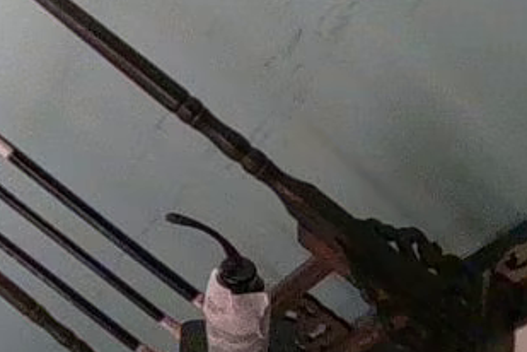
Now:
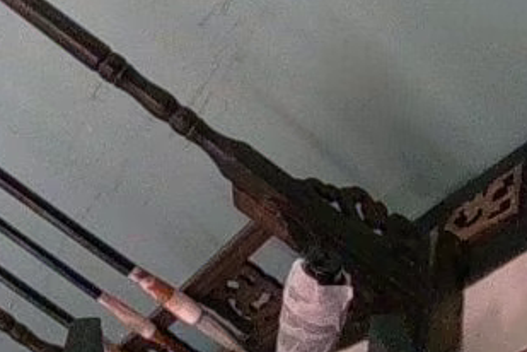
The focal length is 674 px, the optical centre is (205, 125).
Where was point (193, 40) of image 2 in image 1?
[257, 79]
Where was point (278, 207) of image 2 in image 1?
[342, 247]
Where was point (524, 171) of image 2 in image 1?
out of view
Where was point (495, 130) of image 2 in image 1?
out of view
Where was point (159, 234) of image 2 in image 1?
[213, 260]
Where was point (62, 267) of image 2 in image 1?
[128, 290]
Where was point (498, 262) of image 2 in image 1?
out of view
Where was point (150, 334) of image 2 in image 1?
out of view
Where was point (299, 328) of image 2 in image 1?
moved
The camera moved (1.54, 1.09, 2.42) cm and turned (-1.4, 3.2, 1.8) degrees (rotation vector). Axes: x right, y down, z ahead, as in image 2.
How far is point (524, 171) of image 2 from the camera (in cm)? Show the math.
In image 1: out of view, so can't triangulate
Depth ≈ 34.9 cm
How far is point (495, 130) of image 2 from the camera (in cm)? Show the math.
In image 1: out of view, so can't triangulate
Depth ≈ 37.9 cm
